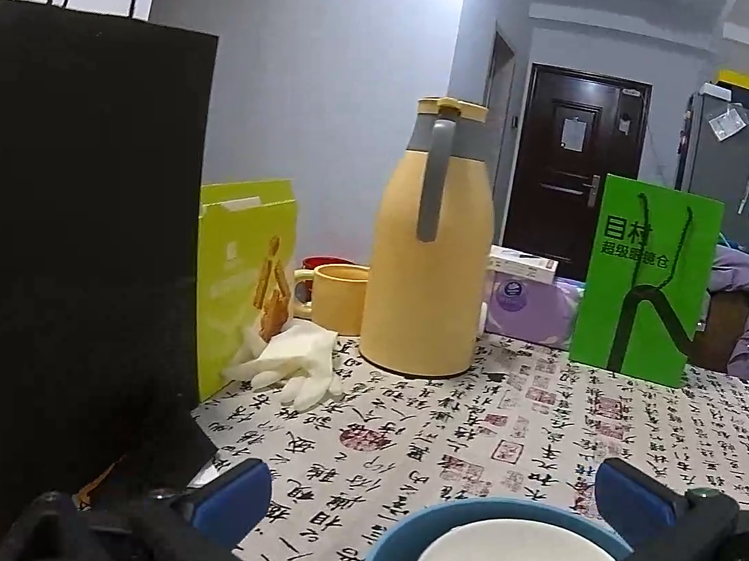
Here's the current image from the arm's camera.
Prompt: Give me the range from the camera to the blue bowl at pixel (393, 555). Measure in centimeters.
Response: Close to 23.0 cm.

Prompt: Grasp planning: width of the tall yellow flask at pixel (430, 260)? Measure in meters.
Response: Roughly 0.135 m.

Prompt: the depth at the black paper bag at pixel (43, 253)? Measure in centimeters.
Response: Approximately 23.5 cm.

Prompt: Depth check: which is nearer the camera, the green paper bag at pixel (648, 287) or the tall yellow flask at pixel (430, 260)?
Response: The tall yellow flask is closer.

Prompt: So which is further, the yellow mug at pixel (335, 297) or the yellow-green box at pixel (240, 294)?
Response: The yellow mug, I'd say.

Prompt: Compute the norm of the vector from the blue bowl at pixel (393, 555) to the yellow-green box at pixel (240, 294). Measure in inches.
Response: 13.6 in or so.

